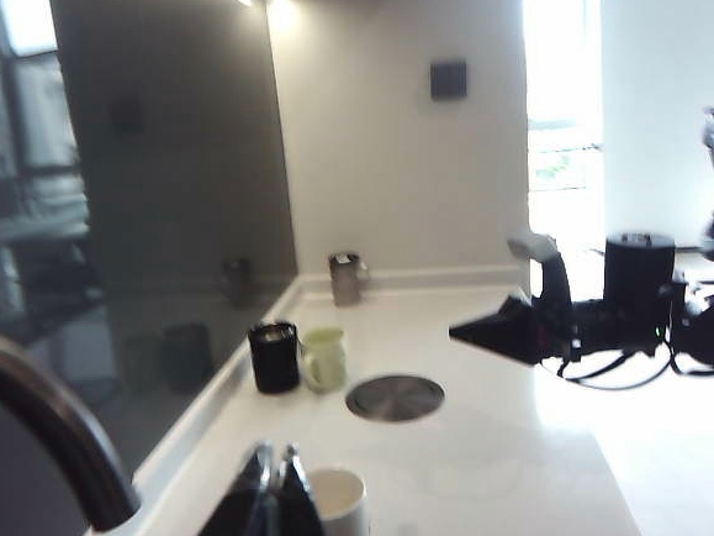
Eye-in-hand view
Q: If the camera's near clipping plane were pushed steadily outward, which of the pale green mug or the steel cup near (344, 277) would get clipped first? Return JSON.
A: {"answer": "the pale green mug"}
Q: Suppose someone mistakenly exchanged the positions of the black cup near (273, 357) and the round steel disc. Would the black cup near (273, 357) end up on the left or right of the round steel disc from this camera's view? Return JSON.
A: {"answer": "right"}
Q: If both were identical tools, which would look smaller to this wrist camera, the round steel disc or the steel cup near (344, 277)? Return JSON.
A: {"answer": "the steel cup"}
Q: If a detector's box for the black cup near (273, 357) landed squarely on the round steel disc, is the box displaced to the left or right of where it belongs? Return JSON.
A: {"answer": "right"}
